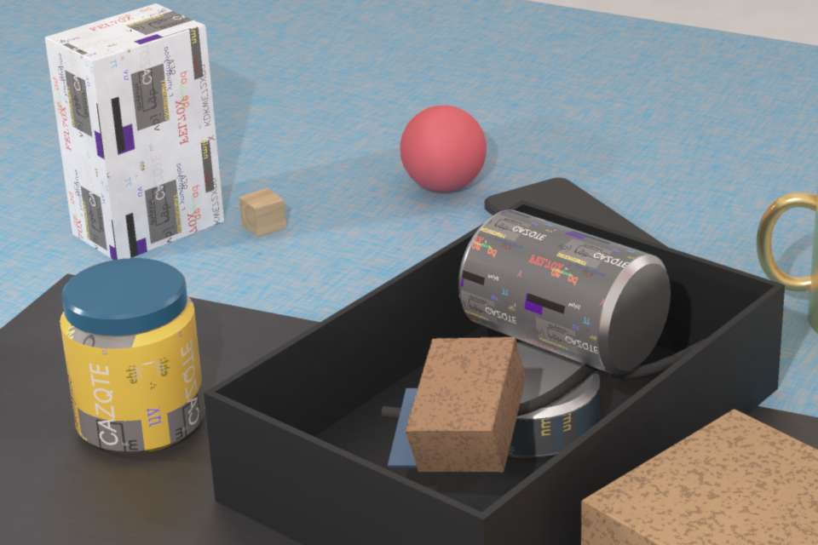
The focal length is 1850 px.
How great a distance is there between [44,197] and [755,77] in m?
0.616

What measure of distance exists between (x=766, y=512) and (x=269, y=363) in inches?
11.84

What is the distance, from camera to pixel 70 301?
109.4 cm

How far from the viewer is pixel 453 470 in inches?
39.84

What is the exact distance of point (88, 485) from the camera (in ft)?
3.602

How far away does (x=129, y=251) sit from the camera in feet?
4.418

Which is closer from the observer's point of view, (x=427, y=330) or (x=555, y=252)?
(x=555, y=252)

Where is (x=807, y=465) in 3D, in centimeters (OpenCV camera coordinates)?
(21.3, 10.3, 98.7)

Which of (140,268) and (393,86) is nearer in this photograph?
(140,268)

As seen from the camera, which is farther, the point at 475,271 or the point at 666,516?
the point at 475,271

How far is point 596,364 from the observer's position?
1.083 metres

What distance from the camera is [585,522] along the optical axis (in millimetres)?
972

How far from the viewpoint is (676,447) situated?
1.006 metres

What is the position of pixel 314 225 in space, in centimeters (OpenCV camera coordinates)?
(-7.1, -3.5, 138.6)

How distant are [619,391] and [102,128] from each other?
0.410 metres

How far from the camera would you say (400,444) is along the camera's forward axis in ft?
3.420

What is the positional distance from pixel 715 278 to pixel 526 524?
26.4 cm
